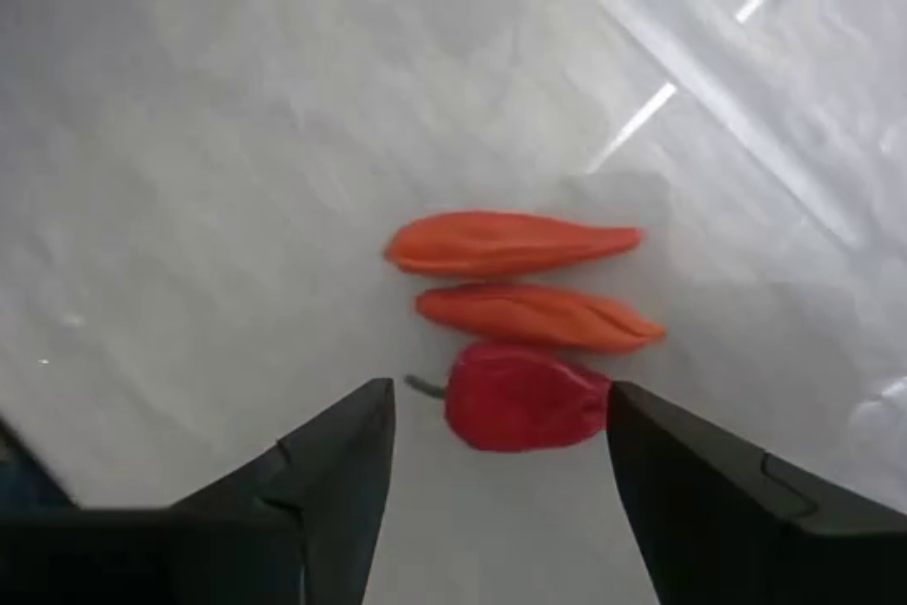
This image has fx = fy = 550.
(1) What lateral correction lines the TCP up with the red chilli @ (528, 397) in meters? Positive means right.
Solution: 0.006
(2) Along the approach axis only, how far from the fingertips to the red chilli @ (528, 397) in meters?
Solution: 0.011
